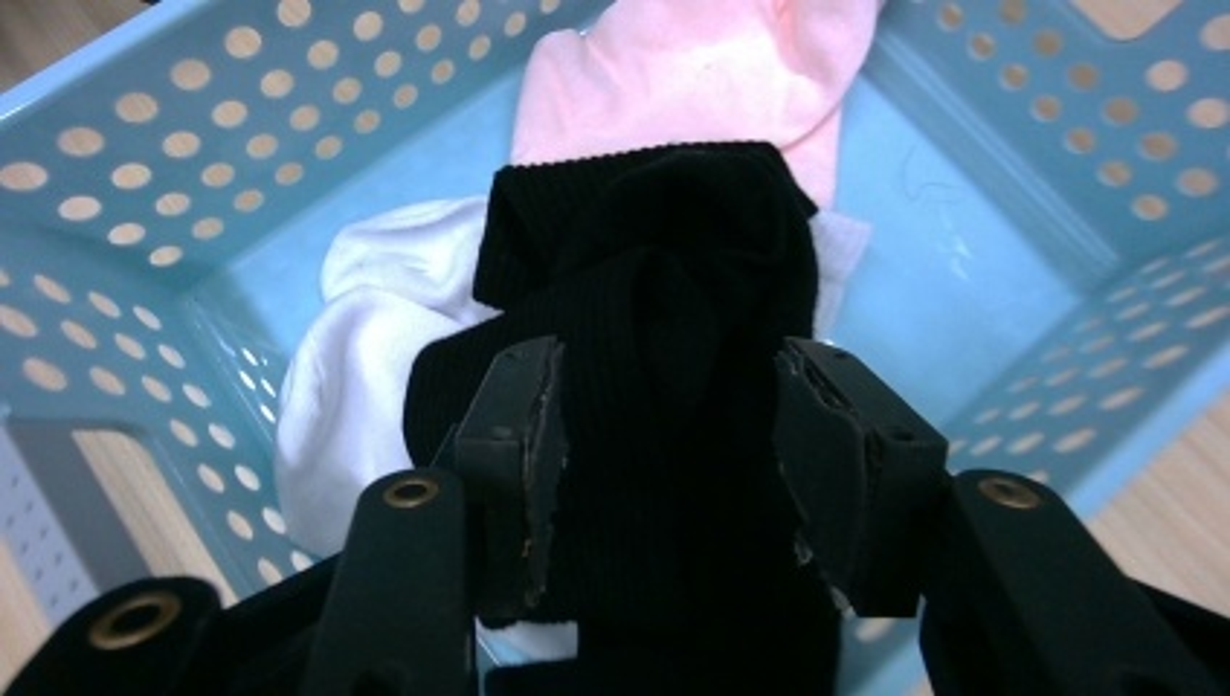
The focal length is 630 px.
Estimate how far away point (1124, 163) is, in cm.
19.5
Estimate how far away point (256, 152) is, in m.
0.185
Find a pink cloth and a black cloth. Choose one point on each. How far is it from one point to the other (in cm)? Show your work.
Pink cloth: pixel (688, 71), depth ≈ 22.2 cm
Black cloth: pixel (648, 253), depth ≈ 15.0 cm
Gap in the image plane ≈ 7.8 cm
Depth gap = 22.2 − 15.0 = 7.2 cm
Distance = √(gap in the image plane² + depth gap²) = √(7.8² + 7.2²) = 10.6 cm
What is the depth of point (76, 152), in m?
0.152
